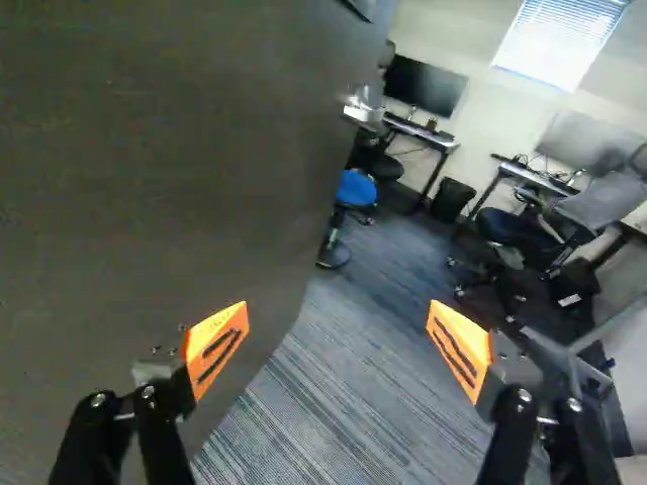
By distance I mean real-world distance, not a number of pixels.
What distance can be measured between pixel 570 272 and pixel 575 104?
1.42 m

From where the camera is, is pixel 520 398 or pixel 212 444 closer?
pixel 520 398

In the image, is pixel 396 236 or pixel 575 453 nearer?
pixel 575 453

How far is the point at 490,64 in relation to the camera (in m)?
2.15

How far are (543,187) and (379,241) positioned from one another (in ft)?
4.38

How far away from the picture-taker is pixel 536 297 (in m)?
1.99

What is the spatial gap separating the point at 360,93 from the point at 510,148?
246.4 centimetres

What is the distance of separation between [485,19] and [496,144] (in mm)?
1073

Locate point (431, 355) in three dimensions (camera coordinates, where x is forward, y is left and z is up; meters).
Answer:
(1.276, -0.525, -0.547)

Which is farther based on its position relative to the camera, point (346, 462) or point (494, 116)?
point (494, 116)

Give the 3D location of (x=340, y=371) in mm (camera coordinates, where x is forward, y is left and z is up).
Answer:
(1085, -35, -538)

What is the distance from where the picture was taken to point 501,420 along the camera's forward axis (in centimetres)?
9.2

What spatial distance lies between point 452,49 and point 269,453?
3.29 metres

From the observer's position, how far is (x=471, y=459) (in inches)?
37.01

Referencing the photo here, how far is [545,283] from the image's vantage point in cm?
222.0

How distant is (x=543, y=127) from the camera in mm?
2104

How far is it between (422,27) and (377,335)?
2.92 meters

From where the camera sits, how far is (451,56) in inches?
90.05

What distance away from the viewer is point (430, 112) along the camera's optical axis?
2.44 metres

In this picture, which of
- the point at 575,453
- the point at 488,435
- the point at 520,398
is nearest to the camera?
the point at 575,453

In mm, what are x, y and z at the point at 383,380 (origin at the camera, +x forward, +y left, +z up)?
(1105, -236, -590)

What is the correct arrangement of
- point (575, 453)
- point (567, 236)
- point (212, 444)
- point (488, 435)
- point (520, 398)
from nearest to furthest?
point (575, 453)
point (520, 398)
point (212, 444)
point (488, 435)
point (567, 236)

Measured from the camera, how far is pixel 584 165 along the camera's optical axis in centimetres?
192.9
